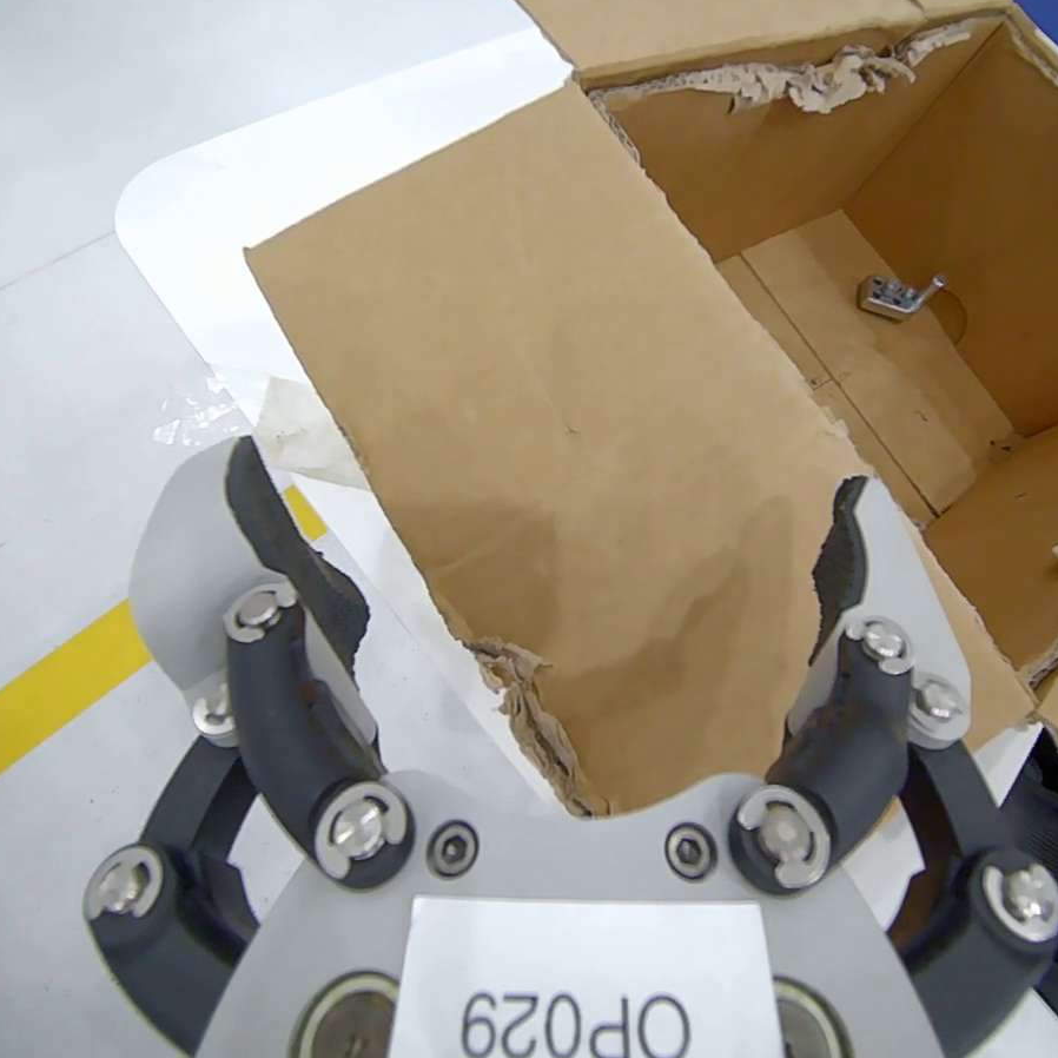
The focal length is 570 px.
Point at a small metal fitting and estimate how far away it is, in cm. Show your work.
Pixel: (898, 292)
Edges: (857, 298), (932, 298)
Apparent size = 932 − 857 = 75 px
Actual size ≈ 5.4 cm
Depth = focal length × actual size ÷ apparent size = 570 × 5.4 ÷ 75 = 41.0 cm
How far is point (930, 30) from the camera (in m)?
0.270
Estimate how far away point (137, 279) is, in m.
0.963
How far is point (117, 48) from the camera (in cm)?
111.6
